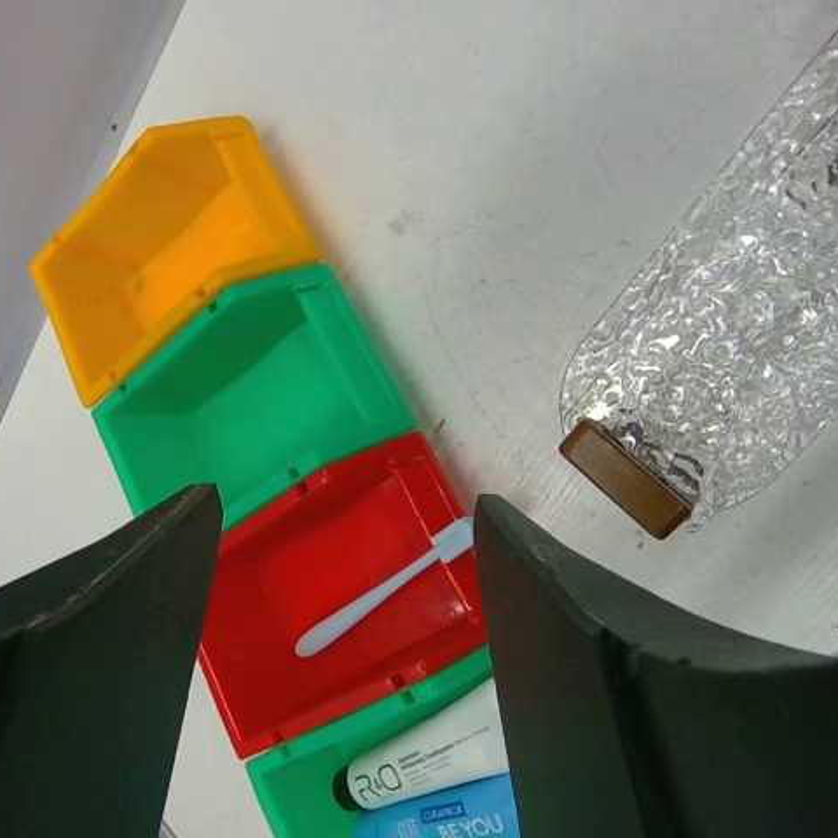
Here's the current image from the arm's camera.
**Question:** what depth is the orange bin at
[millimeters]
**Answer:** 503

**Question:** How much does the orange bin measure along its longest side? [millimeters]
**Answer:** 184

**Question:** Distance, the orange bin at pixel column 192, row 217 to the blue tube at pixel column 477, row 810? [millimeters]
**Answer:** 429

